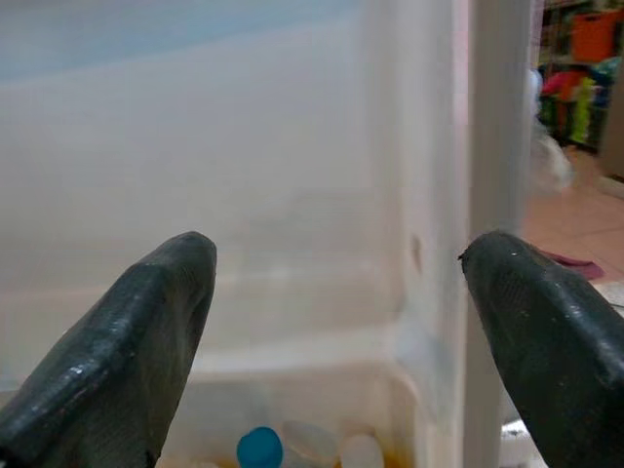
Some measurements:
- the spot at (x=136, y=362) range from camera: 0.060 m.
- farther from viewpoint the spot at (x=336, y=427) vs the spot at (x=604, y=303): The spot at (x=336, y=427).
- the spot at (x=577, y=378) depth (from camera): 0.063 m.
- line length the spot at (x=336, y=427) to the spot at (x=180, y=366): 0.273 m.
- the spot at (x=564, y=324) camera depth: 0.066 m.
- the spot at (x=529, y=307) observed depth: 0.074 m.
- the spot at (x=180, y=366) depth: 0.080 m.
